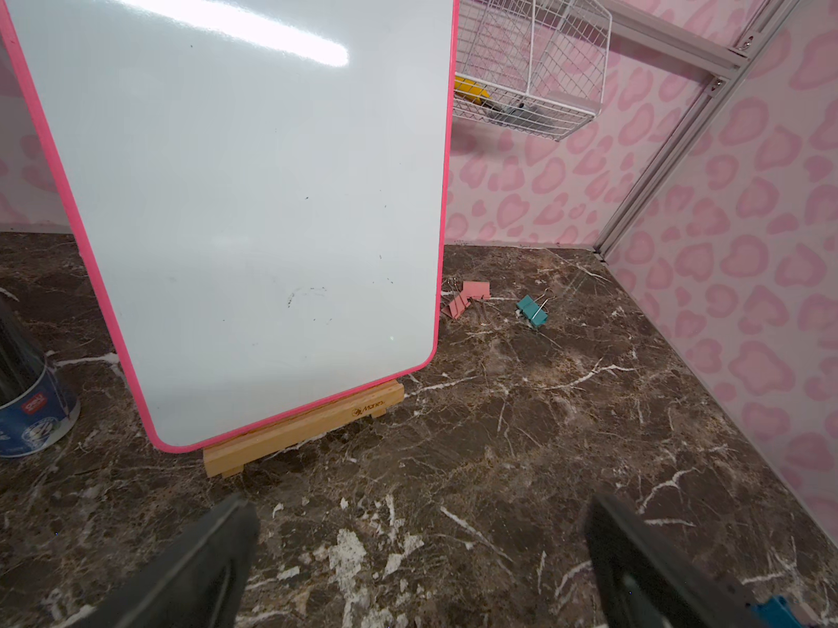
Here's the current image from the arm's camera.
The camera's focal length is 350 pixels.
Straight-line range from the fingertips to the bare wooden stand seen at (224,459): twenty-six centimetres.
